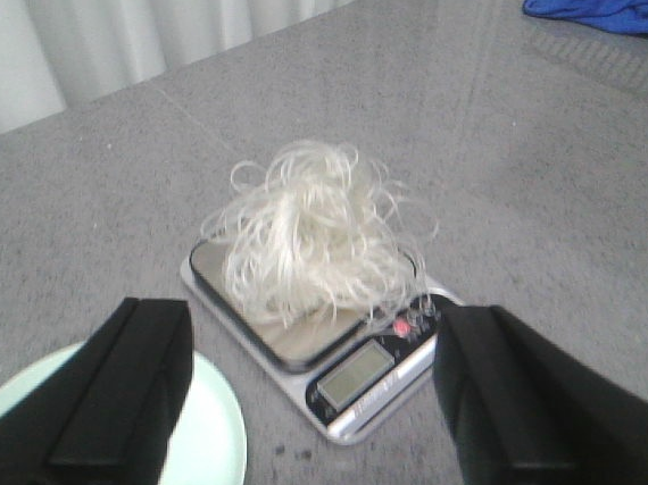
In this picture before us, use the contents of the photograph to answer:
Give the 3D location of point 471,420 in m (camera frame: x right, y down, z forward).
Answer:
(0.024, 0.029, 0.092)

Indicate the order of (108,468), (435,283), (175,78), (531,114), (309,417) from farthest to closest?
(175,78), (531,114), (435,283), (309,417), (108,468)

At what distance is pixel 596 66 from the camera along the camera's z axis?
711 millimetres

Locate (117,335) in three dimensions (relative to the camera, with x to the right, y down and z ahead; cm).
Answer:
(-3.6, 1.6, 9.7)

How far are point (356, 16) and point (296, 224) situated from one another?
54.5 cm

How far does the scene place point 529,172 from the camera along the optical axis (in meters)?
0.568

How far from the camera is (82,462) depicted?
0.072 metres

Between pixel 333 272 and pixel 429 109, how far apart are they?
0.337m

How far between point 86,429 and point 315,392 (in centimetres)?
31.1

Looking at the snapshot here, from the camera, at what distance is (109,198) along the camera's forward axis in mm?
539

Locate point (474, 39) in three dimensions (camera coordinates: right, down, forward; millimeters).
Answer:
(207, -280, 758)

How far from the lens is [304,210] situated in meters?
0.373

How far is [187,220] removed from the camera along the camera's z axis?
517 mm

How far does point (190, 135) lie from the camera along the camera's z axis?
607mm

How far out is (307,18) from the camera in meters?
0.803

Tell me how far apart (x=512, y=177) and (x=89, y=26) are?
0.498 meters

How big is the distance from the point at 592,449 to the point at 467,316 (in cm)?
3.5

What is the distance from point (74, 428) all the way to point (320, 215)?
1.004ft

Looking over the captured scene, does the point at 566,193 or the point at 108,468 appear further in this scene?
the point at 566,193

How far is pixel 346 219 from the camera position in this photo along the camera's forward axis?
1.270 ft

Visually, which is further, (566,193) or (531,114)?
(531,114)

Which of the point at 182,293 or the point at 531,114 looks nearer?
the point at 182,293

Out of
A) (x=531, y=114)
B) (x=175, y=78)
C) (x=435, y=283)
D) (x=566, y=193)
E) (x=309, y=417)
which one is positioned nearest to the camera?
(x=309, y=417)
